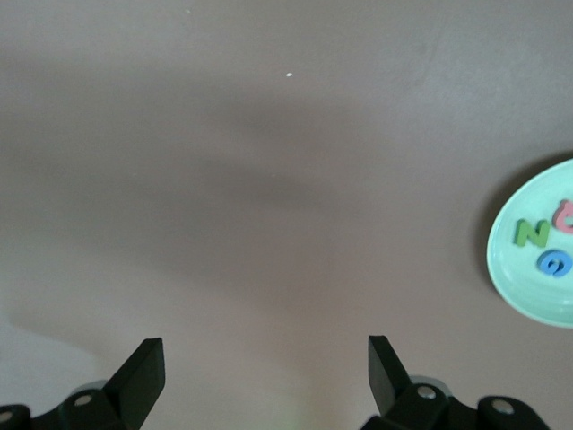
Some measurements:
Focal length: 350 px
How far is it from the point at [207, 77] over to the point at [128, 68], in inches?
Answer:
4.1
The point at [142, 276] is less than 35 in from camera, true?
Answer:
Yes
Note to self: check how much farther the point at [184, 310] is from the camera than the point at [438, 240]. (Unit: inches)
Answer:
4.6
Between the point at [142, 276] and the point at [438, 240], what's the distance, in inches?
Answer:
16.6
